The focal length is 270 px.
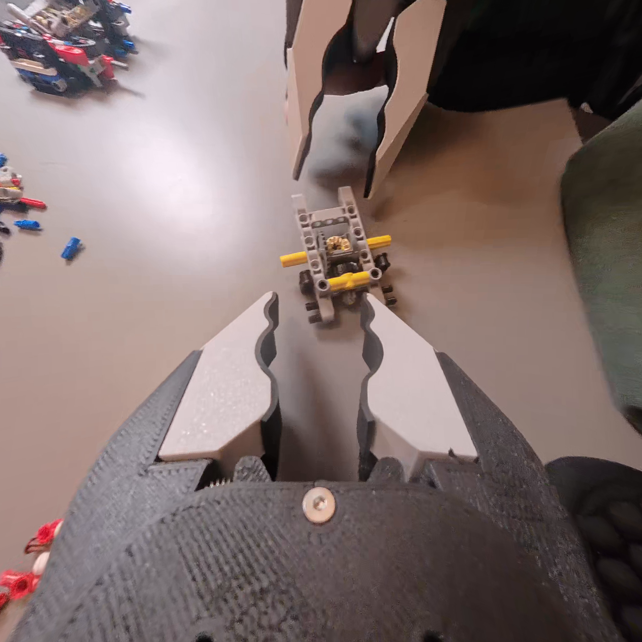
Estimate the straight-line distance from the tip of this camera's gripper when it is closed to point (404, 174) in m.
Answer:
0.14

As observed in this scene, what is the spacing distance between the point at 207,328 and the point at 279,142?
172mm

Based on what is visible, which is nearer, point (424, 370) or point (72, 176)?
point (424, 370)

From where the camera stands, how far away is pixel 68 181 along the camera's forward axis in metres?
0.20

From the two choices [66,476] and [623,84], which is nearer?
[66,476]

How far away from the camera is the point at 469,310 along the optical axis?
0.583 ft

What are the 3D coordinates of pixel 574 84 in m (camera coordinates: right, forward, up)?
(0.247, 0.262, 0.230)

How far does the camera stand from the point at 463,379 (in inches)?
3.25

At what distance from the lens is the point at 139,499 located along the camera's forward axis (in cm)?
5.4

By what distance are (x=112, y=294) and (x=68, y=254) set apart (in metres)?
0.04

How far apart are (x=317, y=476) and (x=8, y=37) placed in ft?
1.31

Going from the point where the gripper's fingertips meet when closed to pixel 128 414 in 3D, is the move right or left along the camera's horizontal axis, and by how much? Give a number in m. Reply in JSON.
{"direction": "left", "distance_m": 0.105}

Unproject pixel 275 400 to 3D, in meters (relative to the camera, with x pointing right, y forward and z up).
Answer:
(-0.013, 0.076, -0.023)

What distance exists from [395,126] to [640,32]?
0.28 m

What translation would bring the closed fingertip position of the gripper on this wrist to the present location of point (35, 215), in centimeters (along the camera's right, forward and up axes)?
(-20.3, 3.9, 6.0)

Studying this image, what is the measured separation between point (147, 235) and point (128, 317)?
2.46 inches

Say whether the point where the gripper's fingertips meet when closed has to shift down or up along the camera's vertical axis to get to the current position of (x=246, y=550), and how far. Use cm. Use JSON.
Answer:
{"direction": "down", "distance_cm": 5.2}

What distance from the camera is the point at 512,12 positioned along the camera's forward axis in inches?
9.02

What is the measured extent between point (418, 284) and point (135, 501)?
0.18 m

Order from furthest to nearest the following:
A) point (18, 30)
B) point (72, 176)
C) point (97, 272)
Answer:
1. point (18, 30)
2. point (72, 176)
3. point (97, 272)

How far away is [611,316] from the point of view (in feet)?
0.57

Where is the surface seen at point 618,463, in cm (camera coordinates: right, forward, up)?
(15.2, 13.8, -7.3)

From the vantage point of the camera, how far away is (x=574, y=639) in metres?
0.04

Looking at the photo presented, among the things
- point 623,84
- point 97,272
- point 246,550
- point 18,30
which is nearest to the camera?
point 246,550

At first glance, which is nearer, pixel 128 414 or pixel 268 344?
pixel 268 344

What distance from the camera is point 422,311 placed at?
0.580 ft

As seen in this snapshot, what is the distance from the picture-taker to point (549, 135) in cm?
24.4
